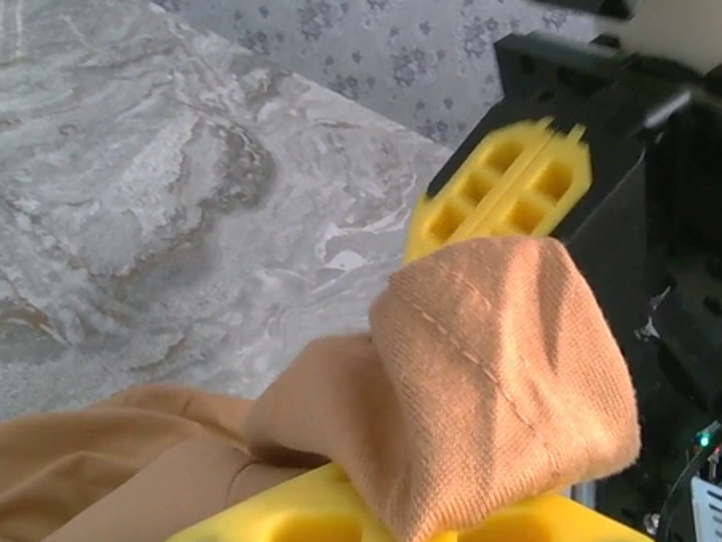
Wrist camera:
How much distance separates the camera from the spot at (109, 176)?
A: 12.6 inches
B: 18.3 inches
B
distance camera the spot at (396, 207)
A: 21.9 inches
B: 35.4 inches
A
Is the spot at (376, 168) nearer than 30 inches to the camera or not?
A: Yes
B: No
A
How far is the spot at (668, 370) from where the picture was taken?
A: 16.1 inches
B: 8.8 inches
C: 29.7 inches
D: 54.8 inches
A
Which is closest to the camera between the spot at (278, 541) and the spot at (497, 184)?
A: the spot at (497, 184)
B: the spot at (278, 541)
B
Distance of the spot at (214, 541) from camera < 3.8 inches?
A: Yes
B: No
A
